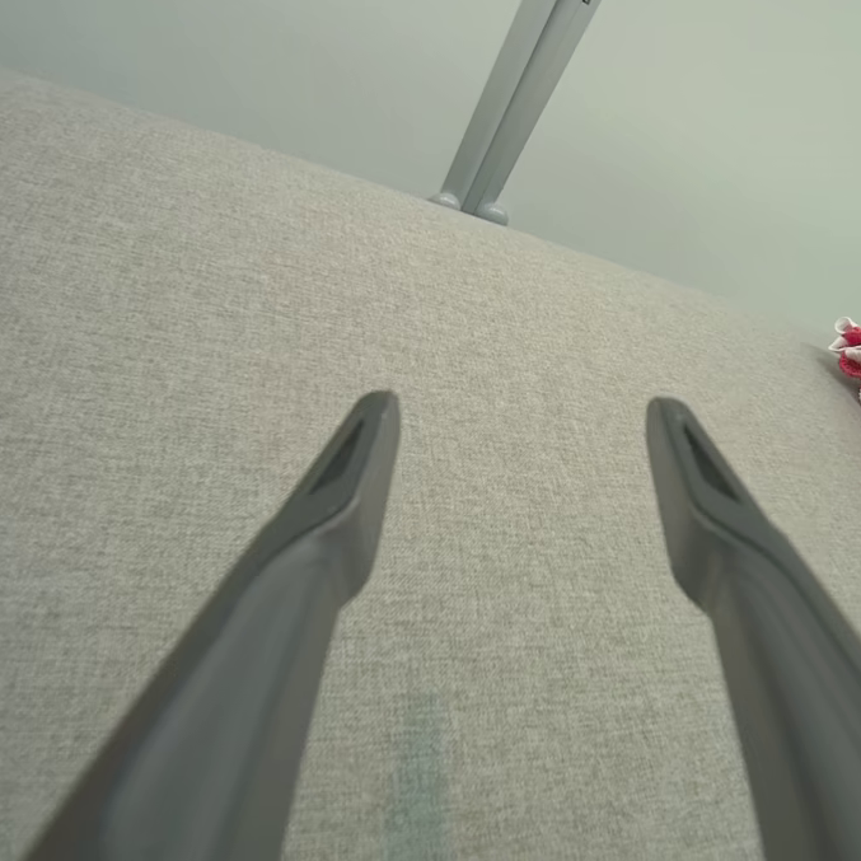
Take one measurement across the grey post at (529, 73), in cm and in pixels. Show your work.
Physical size ≈ 6.1 cm
Edges: (496, 58), (556, 85)
Size in the image = √((556 − 496)² + (85 − 58)²) = 66 px
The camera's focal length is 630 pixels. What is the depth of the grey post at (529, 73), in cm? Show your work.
Depth = focal length × physical size ÷ size in the image = 630 × 6.1 ÷ 66 = 58.2 cm
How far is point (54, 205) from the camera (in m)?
0.206
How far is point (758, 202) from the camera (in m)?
0.726
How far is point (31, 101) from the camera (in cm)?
24.5
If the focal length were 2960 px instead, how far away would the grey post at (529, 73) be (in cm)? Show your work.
Depth = focal length × physical size ÷ size in the image = 2960 × 6.1 ÷ 66 = 273.6 cm
